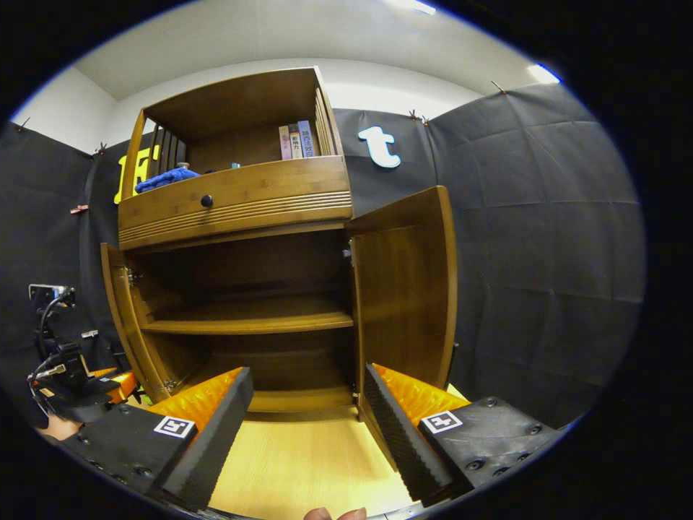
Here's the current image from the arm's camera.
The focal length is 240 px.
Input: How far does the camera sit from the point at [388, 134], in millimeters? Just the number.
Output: 1148
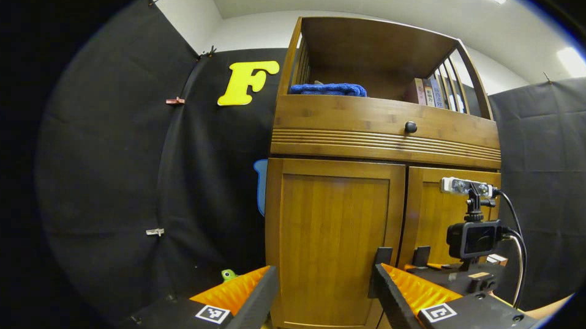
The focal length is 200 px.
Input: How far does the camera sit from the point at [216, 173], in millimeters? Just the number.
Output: 873
